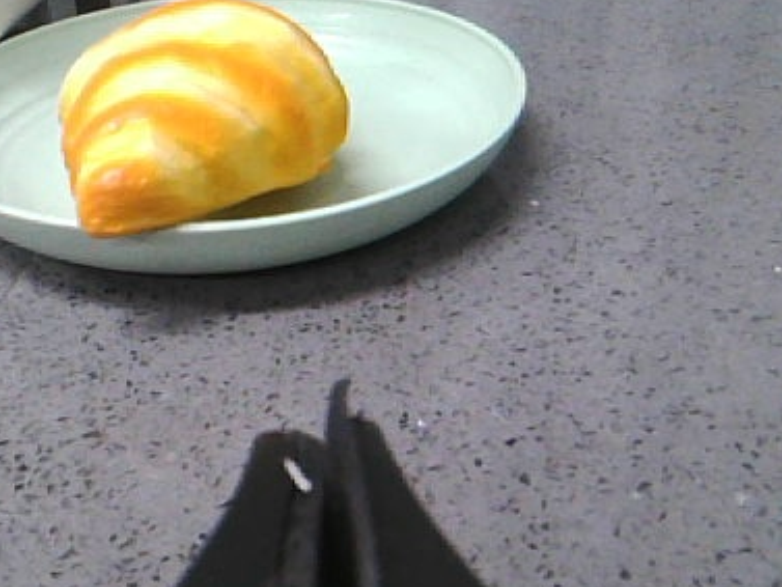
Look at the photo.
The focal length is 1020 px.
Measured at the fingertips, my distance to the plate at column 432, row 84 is 270 millimetres.
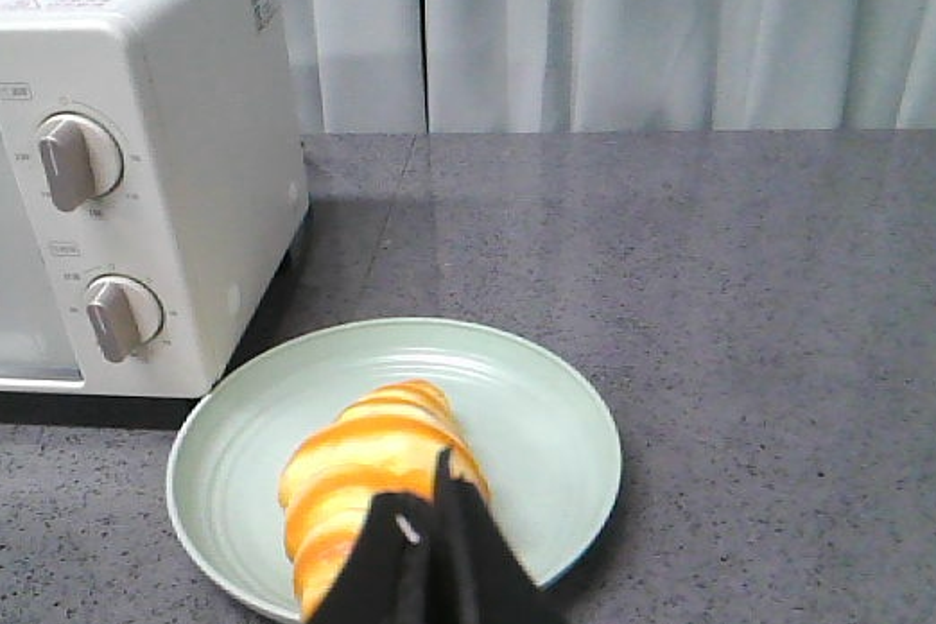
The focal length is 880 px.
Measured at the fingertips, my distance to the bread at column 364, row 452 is 215 millimetres.
